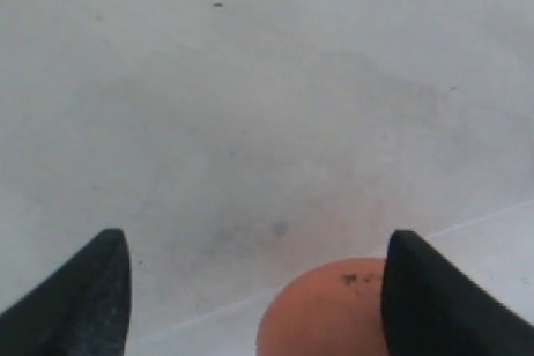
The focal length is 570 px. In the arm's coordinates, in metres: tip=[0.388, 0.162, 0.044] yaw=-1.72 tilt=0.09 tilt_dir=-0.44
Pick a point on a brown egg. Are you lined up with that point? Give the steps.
Brown egg: at (323, 353)
Spot straight below the gripper: (255, 190)
Error right in the picture ≈ 0.014 m
Error up in the picture ≈ -0.017 m
Picture right, in the arm's axes = (cos(yaw), sin(yaw)) = (cos(-1.72), sin(-1.72)) = (-0.149, -0.989)
Picture up, in the arm's axes = (-sin(yaw), cos(yaw)) = (0.989, -0.149)
Move = error right * picture right + error up * picture up = 0.014 * (-0.149, -0.989) + (-0.017) * (0.989, -0.149) = (-0.019, -0.011) m
Goal = tip + move = (0.388, 0.162) + (-0.019, -0.011) = (0.369, 0.151) m
Length of the move = sqrt((-0.019)^2 + (-0.011)^2) = 0.022 m
Lined up (within 0.02 m)? 0.022 >= 0.02, so no
